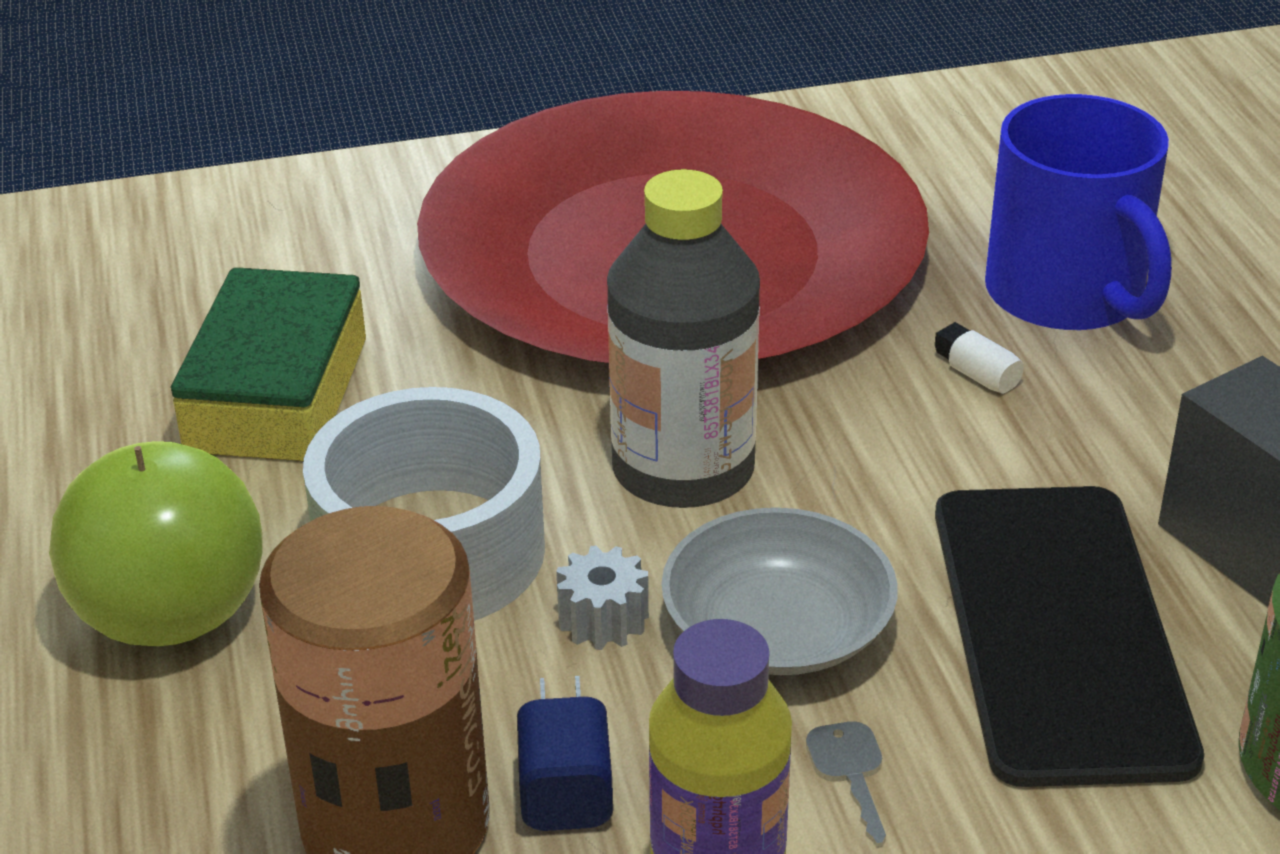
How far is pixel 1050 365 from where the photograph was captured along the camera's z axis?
0.942m

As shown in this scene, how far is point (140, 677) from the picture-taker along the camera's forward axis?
79.4cm

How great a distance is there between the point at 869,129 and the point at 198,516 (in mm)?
482

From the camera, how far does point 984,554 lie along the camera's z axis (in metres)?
0.830

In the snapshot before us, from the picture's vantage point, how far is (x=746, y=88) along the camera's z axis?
2.548 meters

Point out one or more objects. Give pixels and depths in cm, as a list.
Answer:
- gear [602,597]: 79.3 cm
- sponge [269,363]: 89.0 cm

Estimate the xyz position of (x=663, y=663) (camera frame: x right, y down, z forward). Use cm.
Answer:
(0.9, 9.0, 79.6)

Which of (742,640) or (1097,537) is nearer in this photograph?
(742,640)

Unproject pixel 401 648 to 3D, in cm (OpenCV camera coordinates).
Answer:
(-7.3, 6.8, 64.0)

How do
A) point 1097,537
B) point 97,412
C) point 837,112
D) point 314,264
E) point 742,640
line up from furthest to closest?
1. point 837,112
2. point 314,264
3. point 97,412
4. point 1097,537
5. point 742,640

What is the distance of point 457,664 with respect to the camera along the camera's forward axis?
26.13 inches

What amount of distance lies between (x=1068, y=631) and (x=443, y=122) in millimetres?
1797

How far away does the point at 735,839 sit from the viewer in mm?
676

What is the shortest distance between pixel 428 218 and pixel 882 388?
0.237 metres

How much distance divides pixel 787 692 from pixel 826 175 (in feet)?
1.151

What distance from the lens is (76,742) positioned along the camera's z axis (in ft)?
2.519

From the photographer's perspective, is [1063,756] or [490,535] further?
[490,535]

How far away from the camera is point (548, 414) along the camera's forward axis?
36.17 inches
